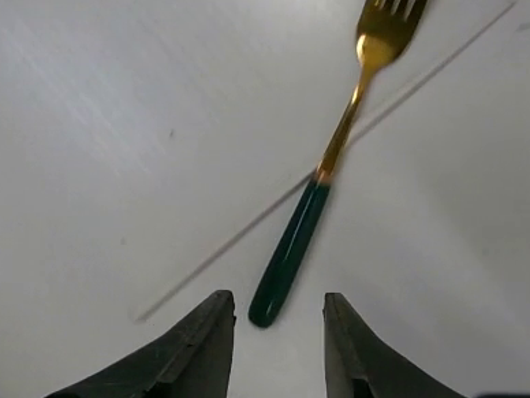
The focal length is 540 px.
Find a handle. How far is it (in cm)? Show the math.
Position in the image: (283, 266)
Edges: (257, 326), (320, 180)
Apparent size = √((320 - 257)² + (326 - 180)²) = 159 px
Actual size ≈ 8.0 cm
Distance = focal length × actual size / apparent size = 540 × 8.0 / 159 = 27.2 cm
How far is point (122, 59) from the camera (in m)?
0.247
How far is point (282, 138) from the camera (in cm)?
24.6
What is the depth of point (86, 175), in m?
0.266
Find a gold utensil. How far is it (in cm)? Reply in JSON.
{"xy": [389, 18], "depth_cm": 22.2}
